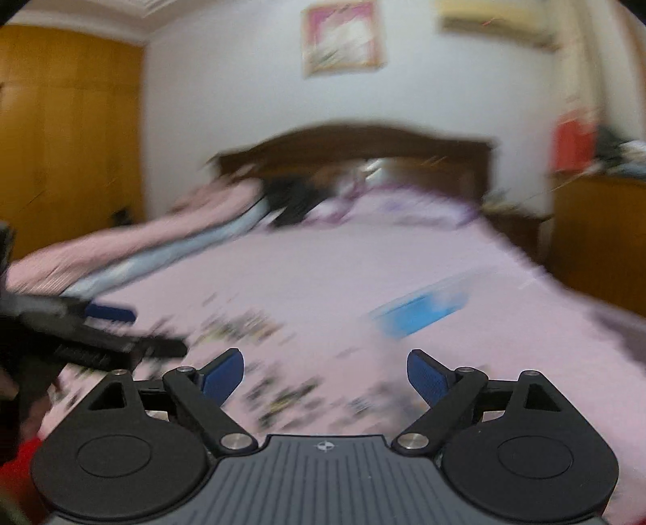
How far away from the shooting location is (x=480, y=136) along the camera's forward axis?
1.712m

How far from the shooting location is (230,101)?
200.3 cm

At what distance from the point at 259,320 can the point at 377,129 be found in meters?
1.794

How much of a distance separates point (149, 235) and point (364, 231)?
2.873 ft

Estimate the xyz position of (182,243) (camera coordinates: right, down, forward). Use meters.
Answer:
(-0.596, -0.159, 1.135)

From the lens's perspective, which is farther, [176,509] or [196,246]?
[196,246]

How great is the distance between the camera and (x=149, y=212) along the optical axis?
98.74 inches

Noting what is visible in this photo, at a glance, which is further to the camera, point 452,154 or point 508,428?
point 452,154

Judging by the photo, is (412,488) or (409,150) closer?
(412,488)

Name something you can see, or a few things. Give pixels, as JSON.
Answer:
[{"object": "wooden wardrobe", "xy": [69, 133]}, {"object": "blue latch", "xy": [416, 311]}]

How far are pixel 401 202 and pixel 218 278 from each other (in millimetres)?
1279

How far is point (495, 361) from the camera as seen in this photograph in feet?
1.125

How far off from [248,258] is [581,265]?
1.748 m

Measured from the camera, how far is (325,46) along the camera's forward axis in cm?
170.7

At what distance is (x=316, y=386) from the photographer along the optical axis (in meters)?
0.328

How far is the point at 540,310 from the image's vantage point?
0.471 metres

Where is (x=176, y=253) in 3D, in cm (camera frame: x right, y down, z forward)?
(-59.3, -11.2, 107.9)

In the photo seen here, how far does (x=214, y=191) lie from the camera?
1827 mm
